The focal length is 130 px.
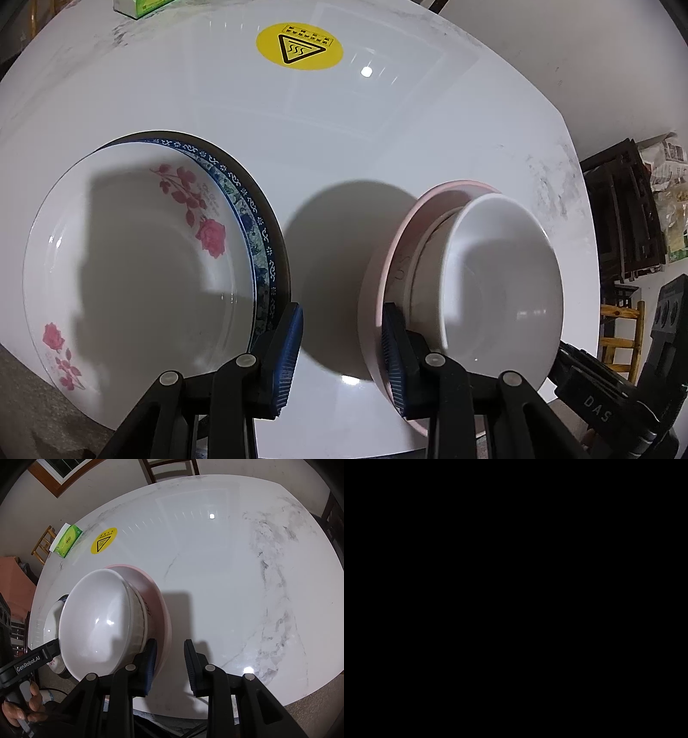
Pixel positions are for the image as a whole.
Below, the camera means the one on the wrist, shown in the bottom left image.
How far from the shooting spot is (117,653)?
0.146 meters

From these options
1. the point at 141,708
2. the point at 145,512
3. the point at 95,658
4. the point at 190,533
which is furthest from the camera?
the point at 145,512

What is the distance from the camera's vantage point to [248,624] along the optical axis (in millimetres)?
156

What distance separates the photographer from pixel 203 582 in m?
0.190

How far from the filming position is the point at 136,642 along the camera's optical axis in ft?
0.316

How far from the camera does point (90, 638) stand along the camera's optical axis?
0.470 feet

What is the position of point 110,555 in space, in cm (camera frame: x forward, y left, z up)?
(27.0, 13.9, 12.3)

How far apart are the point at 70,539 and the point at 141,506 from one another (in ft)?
1.024

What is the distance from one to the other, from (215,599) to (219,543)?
105 mm

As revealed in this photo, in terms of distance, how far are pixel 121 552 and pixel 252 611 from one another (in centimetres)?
27.7

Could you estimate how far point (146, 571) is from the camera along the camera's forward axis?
0.224m

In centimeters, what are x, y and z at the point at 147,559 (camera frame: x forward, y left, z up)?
(23.1, 4.1, 8.9)

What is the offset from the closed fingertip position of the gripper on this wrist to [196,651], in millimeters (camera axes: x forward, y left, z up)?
(38, -35, -22)

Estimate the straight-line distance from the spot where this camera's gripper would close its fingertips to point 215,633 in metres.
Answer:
0.070

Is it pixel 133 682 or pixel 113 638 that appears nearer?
pixel 133 682

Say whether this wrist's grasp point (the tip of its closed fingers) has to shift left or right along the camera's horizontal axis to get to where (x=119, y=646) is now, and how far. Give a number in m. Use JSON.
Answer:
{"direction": "left", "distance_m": 0.063}

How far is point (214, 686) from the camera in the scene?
2.41 inches

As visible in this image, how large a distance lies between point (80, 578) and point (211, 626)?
333 mm

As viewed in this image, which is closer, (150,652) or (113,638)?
(150,652)

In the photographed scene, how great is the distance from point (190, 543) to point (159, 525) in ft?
0.319

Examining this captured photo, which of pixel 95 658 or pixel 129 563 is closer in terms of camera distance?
pixel 95 658

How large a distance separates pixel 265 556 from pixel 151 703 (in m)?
0.302

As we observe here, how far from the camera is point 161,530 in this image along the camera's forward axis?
0.808 feet

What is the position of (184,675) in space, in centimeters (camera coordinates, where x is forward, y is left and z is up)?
(16.2, -1.9, -9.2)

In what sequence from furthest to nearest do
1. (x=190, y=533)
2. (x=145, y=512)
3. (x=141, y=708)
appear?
(x=145, y=512) → (x=190, y=533) → (x=141, y=708)

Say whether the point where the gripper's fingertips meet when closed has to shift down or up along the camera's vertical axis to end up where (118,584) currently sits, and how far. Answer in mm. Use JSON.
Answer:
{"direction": "up", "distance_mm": 61}

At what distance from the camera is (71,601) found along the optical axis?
128 millimetres
